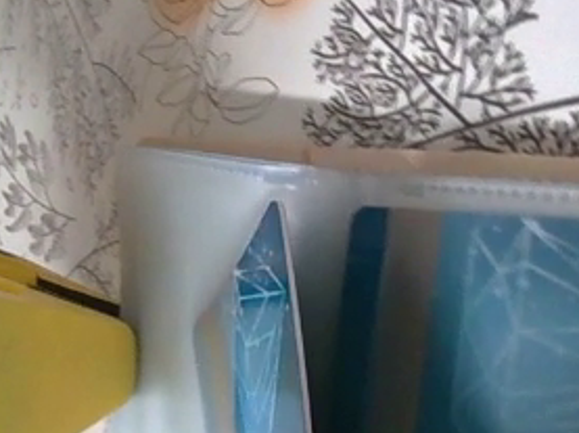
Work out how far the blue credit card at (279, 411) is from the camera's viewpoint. Estimated at 0.105 m.
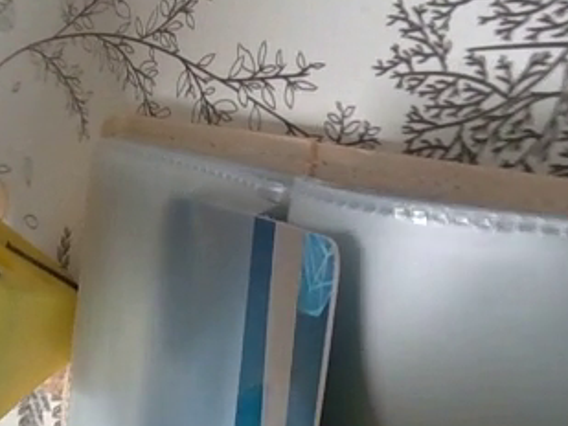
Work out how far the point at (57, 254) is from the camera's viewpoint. Estimated at 0.166 m.
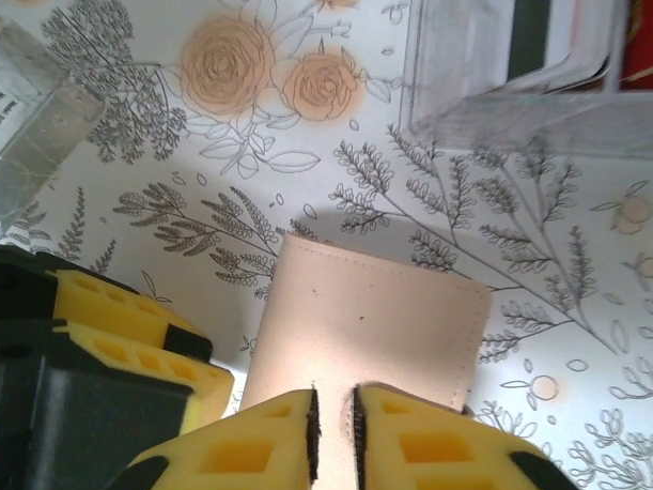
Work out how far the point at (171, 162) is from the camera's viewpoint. Estimated at 0.175 m.
